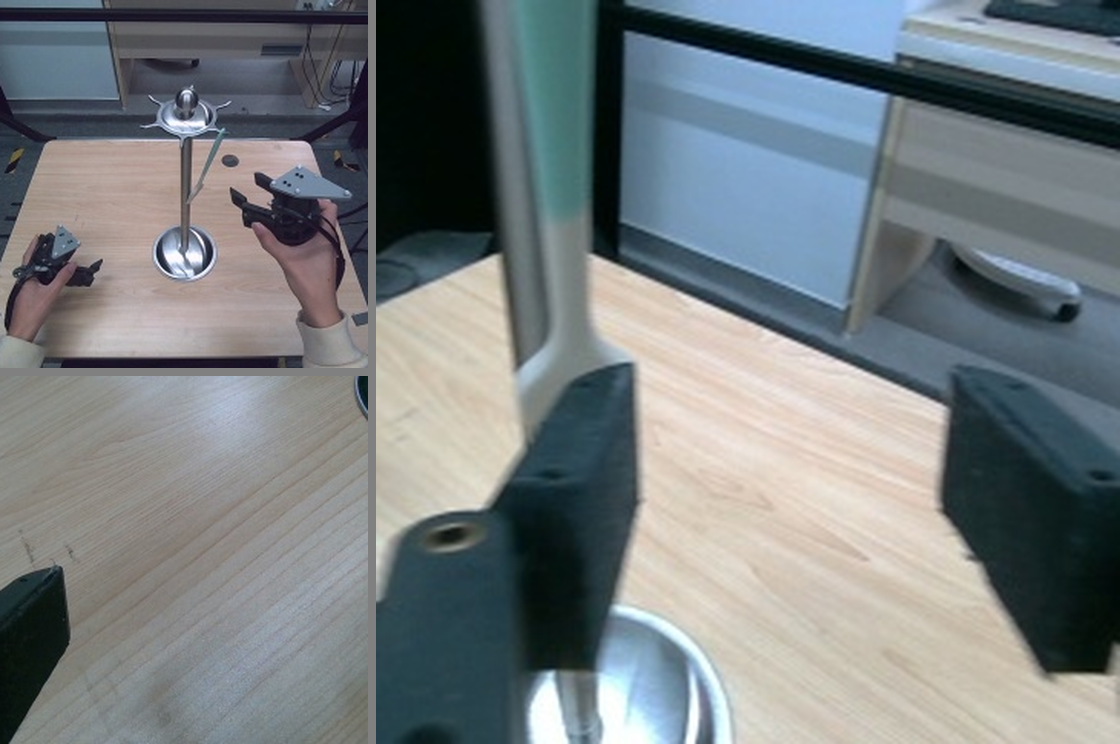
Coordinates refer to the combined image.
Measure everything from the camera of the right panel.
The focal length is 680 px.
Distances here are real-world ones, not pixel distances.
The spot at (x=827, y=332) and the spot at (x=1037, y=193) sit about 0.59 metres from each other.
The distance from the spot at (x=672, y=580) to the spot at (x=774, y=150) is 1.36 metres.
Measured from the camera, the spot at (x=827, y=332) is 1.73 metres away.
